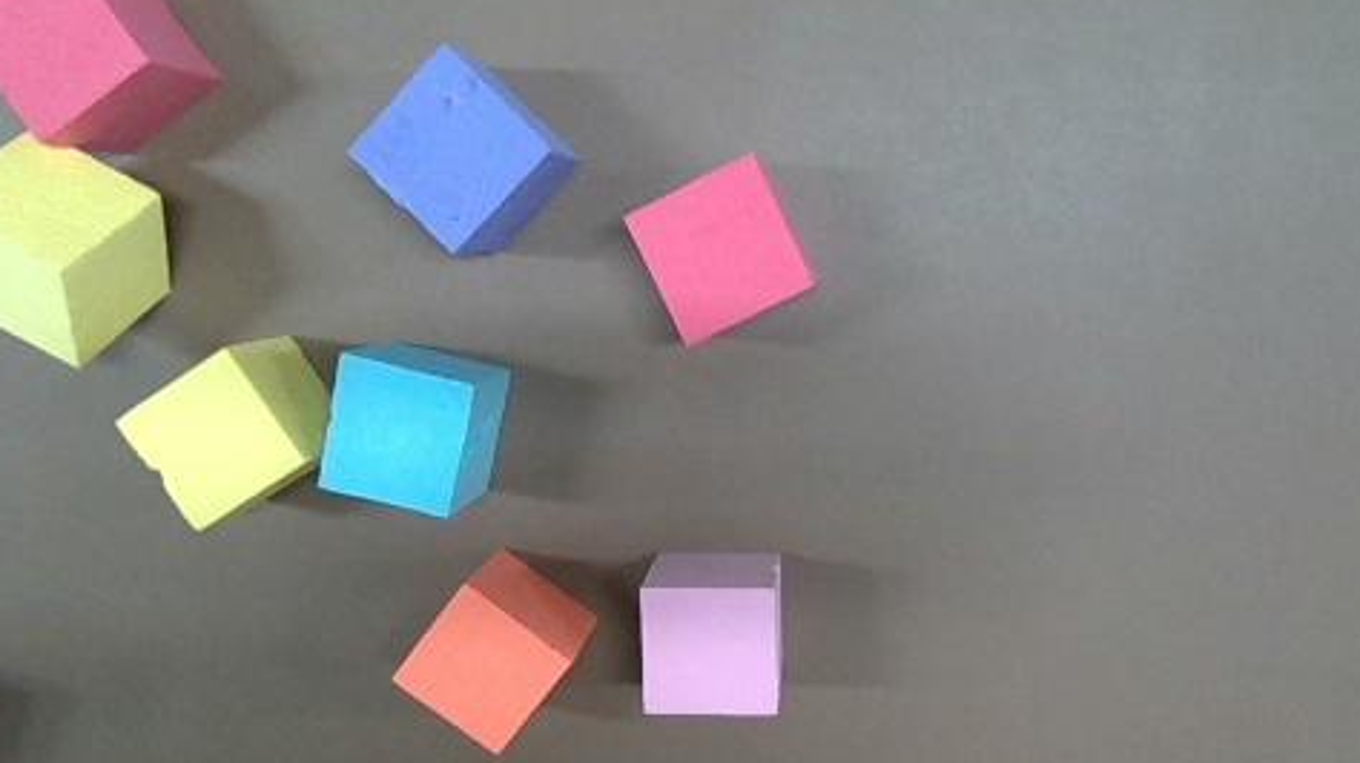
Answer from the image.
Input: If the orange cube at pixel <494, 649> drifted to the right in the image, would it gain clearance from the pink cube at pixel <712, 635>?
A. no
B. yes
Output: A. no
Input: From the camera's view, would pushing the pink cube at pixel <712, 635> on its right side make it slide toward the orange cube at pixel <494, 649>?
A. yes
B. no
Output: A. yes
